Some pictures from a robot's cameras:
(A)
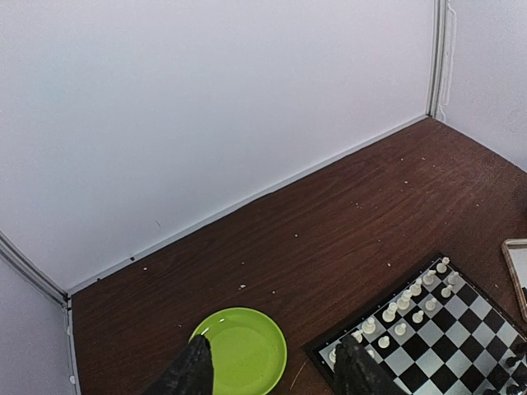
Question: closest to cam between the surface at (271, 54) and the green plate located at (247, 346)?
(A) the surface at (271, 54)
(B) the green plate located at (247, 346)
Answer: (B)

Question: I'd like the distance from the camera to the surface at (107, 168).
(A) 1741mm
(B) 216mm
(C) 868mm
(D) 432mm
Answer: (D)

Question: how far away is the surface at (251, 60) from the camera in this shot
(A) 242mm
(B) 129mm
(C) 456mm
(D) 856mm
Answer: (C)

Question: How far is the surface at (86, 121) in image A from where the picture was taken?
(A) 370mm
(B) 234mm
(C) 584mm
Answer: (A)

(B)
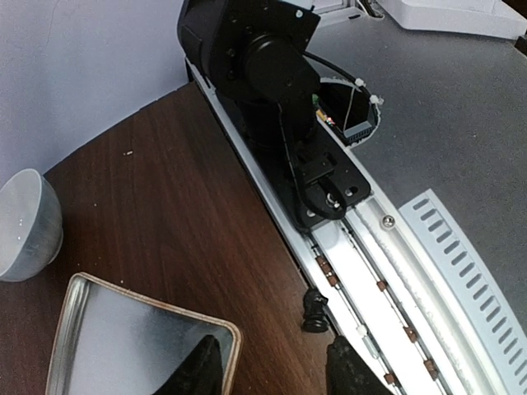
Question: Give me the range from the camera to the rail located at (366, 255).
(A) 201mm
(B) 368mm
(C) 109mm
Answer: (A)

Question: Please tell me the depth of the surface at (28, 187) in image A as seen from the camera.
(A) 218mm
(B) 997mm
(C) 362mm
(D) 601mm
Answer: (C)

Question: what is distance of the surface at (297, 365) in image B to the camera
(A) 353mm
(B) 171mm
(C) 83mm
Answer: (B)

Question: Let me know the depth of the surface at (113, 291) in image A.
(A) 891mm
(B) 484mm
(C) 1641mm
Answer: (B)

